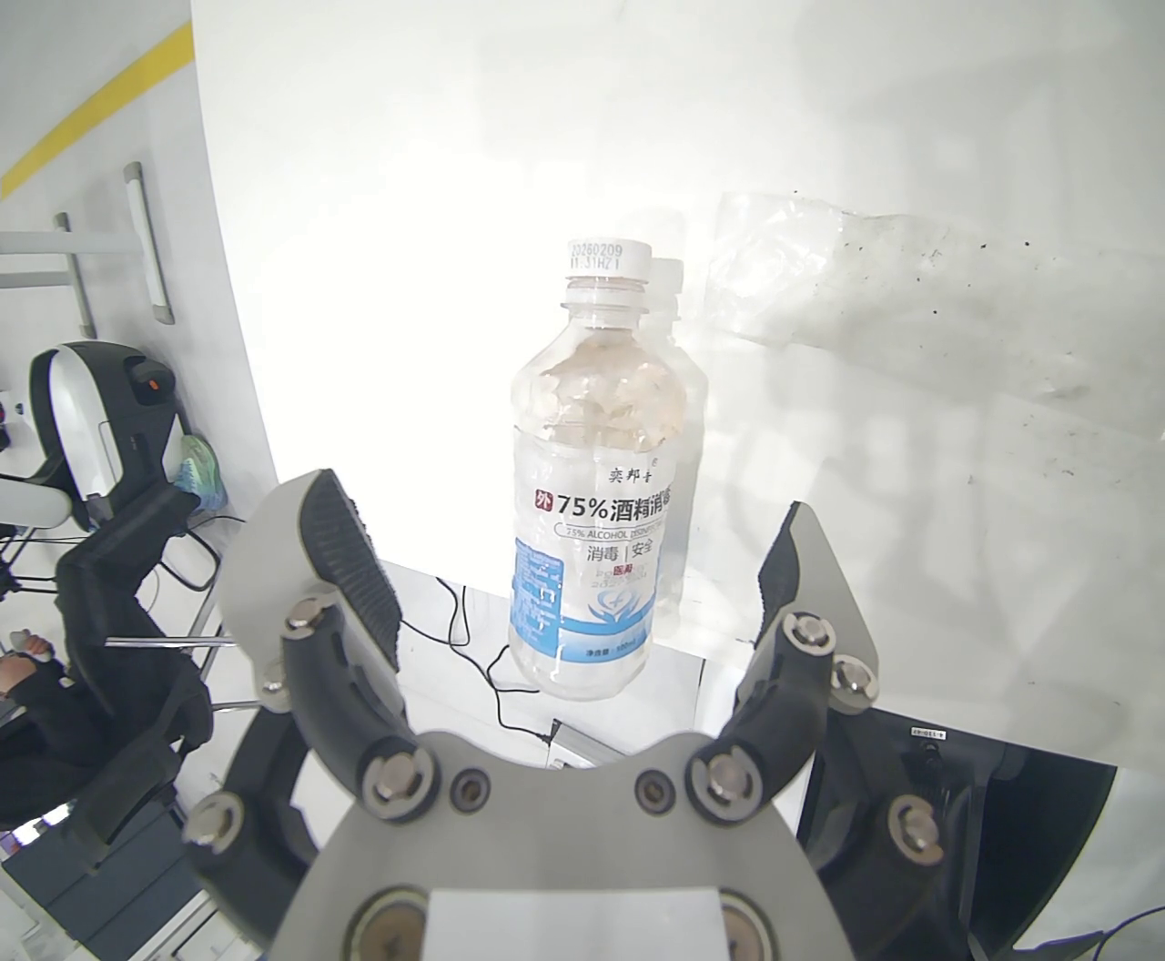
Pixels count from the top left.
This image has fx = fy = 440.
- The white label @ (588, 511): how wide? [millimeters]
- 55 mm
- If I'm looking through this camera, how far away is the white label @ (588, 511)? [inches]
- 6.0 in
